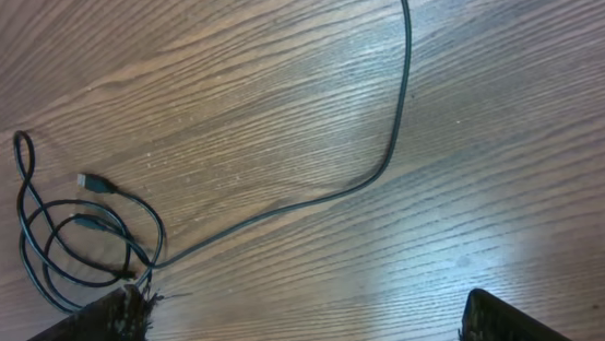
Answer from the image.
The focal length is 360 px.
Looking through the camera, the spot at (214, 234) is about 36 cm away.
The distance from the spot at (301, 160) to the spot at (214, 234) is 12 cm.
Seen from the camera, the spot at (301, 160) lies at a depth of 31 cm.
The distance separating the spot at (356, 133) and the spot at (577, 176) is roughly 17 cm.
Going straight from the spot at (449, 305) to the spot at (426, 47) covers 22 cm.
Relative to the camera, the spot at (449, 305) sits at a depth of 31 cm.
